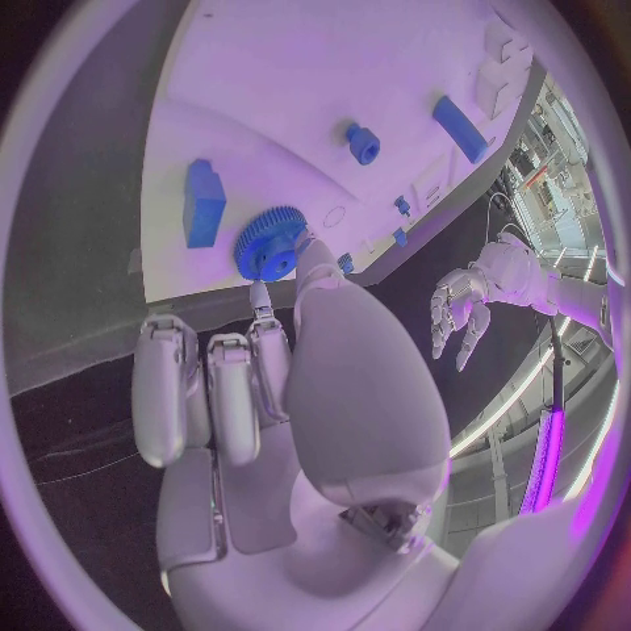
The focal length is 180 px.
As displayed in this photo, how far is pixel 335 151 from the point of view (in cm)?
7.9

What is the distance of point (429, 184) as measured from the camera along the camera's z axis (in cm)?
16.8

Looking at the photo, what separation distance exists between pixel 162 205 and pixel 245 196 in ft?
0.15

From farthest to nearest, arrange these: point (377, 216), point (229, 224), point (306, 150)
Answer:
point (377, 216) > point (229, 224) > point (306, 150)

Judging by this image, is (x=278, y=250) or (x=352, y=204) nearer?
(x=278, y=250)

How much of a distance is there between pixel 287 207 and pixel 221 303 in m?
0.13

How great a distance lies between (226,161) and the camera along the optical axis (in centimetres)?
6.5

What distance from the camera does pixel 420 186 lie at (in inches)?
6.41

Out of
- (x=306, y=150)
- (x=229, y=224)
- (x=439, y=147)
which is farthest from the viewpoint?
(x=439, y=147)

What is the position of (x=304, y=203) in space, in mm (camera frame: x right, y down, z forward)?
(-4, -66, 121)

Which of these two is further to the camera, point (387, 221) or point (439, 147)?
point (387, 221)

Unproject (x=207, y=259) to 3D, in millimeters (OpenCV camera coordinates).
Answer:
(-74, -32, 114)

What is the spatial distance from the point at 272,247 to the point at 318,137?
0.06 m

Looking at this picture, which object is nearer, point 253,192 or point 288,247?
point 253,192

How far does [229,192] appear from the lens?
81mm

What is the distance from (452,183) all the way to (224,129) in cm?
33.3

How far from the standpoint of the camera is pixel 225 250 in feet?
0.39

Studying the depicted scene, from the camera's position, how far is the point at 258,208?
103 mm

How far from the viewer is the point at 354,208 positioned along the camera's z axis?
16.0 cm

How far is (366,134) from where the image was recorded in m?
0.06

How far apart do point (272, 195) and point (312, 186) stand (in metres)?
0.03

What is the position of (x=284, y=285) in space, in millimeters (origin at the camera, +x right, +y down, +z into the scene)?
(-35, -33, 250)
